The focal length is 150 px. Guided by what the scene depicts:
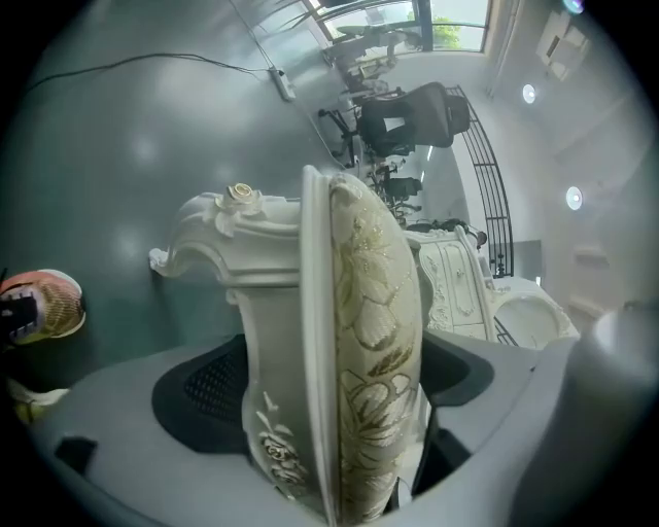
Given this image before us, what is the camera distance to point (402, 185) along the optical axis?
311.3cm

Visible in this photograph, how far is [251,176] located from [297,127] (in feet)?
1.823

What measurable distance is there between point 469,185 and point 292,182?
4825 mm

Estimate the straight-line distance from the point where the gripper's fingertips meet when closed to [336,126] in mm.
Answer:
1878

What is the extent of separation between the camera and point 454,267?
22.69 inches

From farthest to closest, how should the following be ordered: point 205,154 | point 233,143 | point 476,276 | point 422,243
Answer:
point 422,243 → point 476,276 → point 233,143 → point 205,154

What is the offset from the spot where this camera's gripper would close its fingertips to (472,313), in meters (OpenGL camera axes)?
(0.528, -0.139, -0.351)

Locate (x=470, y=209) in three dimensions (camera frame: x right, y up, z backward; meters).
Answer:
(3.628, 1.407, -3.172)

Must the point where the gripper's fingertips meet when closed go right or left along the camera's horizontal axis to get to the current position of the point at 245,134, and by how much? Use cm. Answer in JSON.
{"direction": "left", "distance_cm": 32.4}

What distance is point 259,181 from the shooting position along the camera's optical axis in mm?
514

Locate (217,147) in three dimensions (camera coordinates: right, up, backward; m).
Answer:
(-0.347, 0.354, -0.349)

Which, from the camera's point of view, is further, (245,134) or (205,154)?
(245,134)

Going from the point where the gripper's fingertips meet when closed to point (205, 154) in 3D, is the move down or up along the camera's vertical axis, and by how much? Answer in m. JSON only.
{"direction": "up", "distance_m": 0.362}

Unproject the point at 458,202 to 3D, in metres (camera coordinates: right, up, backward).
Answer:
(3.615, 1.731, -3.546)

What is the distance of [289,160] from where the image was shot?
679 millimetres

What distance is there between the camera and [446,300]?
530mm

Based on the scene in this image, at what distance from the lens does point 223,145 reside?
1.201 feet

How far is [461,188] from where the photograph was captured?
3.228 metres

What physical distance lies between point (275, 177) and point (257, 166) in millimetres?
98

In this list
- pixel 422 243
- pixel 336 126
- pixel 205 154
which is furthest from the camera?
pixel 336 126

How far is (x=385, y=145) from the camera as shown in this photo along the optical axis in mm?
1087

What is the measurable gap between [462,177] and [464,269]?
452.6 centimetres

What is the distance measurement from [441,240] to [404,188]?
10.093 ft

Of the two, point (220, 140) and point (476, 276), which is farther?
point (476, 276)

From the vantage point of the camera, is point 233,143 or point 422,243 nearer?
point 233,143

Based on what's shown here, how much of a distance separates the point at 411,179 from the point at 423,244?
3297 mm

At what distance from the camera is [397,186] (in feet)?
10.277
